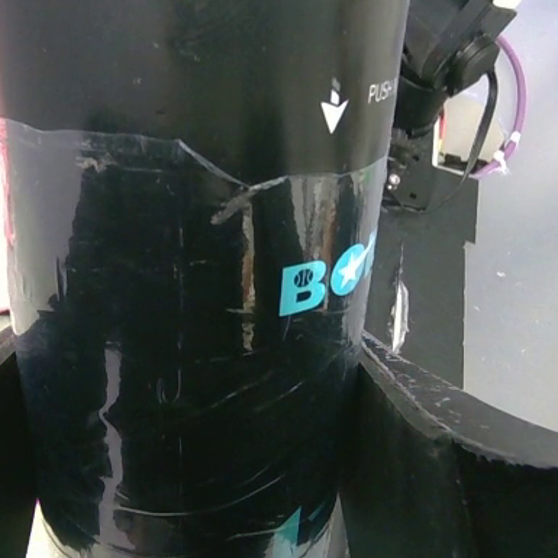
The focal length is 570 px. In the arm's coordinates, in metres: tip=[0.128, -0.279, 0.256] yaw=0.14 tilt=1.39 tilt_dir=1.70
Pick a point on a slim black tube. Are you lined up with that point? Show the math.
Slim black tube: pixel (192, 267)
Going straight down, the gripper lands at: (195, 323)
Gap right in the picture ~ -0.005 m
Gap up in the picture ~ -0.022 m (measured parallel to the ground, though from here the point appears above the landing spot)
Picture right, in the arm's axes = (cos(yaw), sin(yaw)) = (cos(0.14), sin(0.14)) = (0.990, 0.140)
Picture up, in the arm's axes = (-sin(yaw), cos(yaw)) = (-0.140, 0.990)
Move = gap right * picture right + gap up * picture up = -0.005 * (0.990, 0.140) + (-0.022) * (-0.140, 0.990) = (-0.002, -0.022) m
New position = tip + move = (0.128, -0.279) + (-0.002, -0.022) = (0.126, -0.301) m
Length of the move = sqrt((-0.002)**2 + (-0.022)**2) = 0.022 m
Lined up (within 0.02 m)? 0.022 >= 0.02, so no
